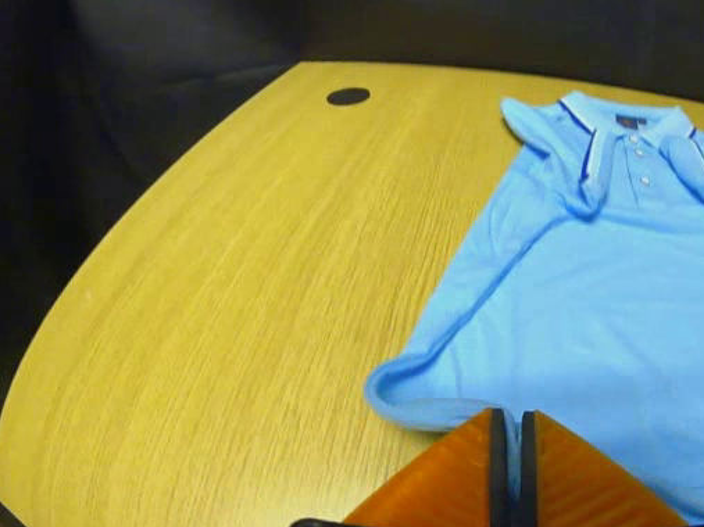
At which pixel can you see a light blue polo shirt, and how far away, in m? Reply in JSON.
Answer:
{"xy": [633, 315], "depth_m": 0.239}

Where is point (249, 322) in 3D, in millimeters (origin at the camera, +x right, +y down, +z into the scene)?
(-71, 44, 294)

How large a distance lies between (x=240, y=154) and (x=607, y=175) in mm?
367

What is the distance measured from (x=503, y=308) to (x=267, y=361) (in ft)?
0.504

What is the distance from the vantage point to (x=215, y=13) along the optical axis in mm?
553

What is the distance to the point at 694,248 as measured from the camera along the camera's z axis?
0.868 ft

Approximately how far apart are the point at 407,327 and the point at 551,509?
0.630 ft

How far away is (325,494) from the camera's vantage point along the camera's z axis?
0.672 feet

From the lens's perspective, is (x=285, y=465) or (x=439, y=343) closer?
(x=285, y=465)

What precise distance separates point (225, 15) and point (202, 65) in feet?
0.306

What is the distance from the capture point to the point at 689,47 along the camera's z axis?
0.384 metres

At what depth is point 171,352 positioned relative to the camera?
285 mm

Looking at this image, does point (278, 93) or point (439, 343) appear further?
point (278, 93)

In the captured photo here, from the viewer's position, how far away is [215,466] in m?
0.223

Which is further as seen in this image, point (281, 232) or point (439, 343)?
point (281, 232)

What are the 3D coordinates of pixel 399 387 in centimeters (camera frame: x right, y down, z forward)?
(2.2, 7.8, 23.9)

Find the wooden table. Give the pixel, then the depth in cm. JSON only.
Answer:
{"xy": [217, 315], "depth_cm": 30.3}

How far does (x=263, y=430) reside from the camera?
0.777 feet

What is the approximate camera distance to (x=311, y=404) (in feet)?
0.801
